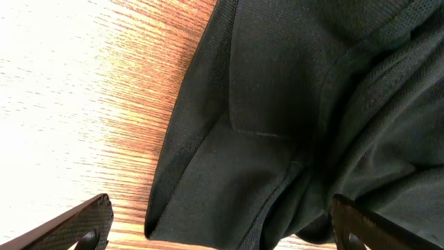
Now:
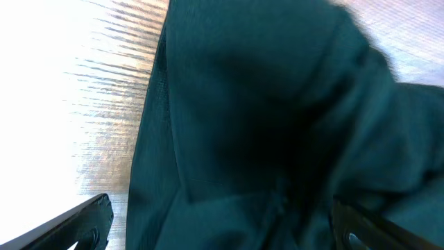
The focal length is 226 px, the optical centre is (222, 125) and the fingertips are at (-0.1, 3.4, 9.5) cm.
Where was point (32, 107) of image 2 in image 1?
out of view
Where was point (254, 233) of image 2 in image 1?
[281, 176]
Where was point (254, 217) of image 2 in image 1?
[284, 161]
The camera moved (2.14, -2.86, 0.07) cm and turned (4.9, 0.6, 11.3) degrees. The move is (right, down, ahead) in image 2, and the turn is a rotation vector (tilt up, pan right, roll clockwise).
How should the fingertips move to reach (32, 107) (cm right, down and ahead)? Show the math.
Match in image 1: out of view, so can't triangulate
Estimated depth ≈ 9.5 cm
Right of the camera = (x - centre x) · depth / focal length = (32 - 222) · 9.5 / 226 = -8.0 cm
Down from the camera = (y - centre y) · depth / focal length = (107 - 125) · 9.5 / 226 = -0.8 cm
Offset = (right, down, depth) - fingertips = (-8.0, -0.8, 9.5) - (-0.1, 3.4, 9.5) = (-7.9, -4.2, 0.0) cm
Would closing now pinch that exact spot? no
